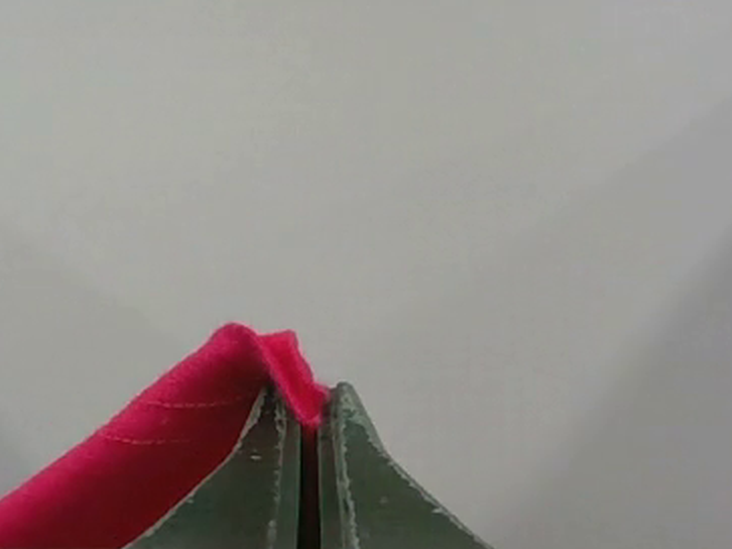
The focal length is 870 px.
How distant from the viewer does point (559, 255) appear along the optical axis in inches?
31.30

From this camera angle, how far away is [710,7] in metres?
0.759

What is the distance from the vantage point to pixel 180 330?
0.868 m

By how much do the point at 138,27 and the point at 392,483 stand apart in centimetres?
83.6

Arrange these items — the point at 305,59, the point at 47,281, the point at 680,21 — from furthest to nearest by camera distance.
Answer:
the point at 47,281 → the point at 305,59 → the point at 680,21

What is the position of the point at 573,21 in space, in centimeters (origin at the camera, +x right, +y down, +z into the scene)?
(18.1, -22.2, 78.0)

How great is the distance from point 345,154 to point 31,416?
0.436 m

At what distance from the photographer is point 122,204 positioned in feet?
2.860

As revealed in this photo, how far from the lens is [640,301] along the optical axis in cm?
78.4

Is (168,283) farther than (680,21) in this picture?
Yes

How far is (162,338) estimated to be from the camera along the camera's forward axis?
873mm

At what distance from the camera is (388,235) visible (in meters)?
0.823

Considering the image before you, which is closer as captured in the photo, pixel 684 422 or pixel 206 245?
pixel 684 422

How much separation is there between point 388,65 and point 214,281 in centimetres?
26.6

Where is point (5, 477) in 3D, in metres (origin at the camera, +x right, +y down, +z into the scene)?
(-0.392, 0.220, 0.918)

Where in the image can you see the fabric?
(138,457)

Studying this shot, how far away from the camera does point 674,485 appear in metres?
0.787

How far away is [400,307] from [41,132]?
41.1cm
